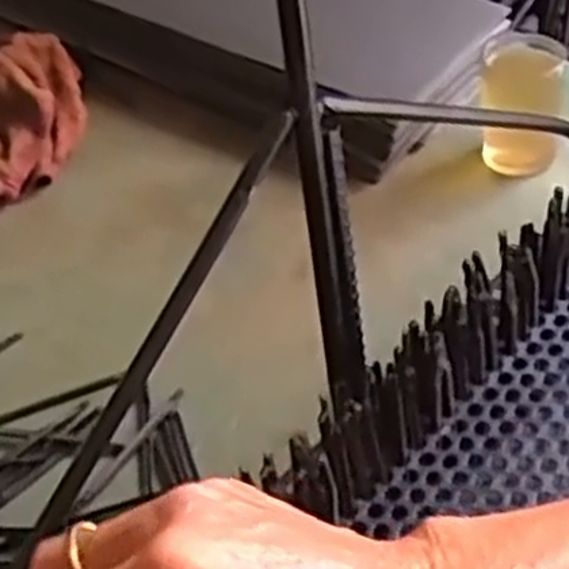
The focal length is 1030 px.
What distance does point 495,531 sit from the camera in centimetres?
32.4

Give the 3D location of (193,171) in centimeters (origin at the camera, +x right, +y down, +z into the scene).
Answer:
(-7.0, -8.6, 79.1)

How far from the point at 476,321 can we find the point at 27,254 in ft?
1.218

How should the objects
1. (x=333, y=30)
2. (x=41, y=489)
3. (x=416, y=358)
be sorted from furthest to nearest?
(x=333, y=30)
(x=41, y=489)
(x=416, y=358)

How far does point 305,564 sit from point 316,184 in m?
0.158

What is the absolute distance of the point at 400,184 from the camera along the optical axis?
2.421 ft

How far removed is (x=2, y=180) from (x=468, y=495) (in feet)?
1.534

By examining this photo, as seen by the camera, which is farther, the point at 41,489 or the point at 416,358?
the point at 41,489

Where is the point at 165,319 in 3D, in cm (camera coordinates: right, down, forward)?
(-7.6, 2.2, 66.4)

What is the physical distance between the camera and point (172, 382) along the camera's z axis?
0.610m

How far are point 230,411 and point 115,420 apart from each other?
0.067 m

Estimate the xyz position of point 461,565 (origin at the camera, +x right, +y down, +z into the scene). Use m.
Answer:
(0.053, 0.085, 0.308)

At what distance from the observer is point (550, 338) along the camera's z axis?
49.3 cm

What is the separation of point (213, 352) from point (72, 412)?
3.79 inches

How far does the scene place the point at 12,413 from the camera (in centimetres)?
61.7

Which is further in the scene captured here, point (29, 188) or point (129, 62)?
point (129, 62)

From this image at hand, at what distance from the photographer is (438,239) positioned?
0.694m

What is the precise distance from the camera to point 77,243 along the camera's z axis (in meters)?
0.731

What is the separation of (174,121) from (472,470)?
47.8 cm

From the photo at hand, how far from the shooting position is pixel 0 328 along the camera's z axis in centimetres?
67.4

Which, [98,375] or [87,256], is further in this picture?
[87,256]

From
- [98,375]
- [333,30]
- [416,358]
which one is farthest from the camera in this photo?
[333,30]

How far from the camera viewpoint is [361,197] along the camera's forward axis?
74.8 cm
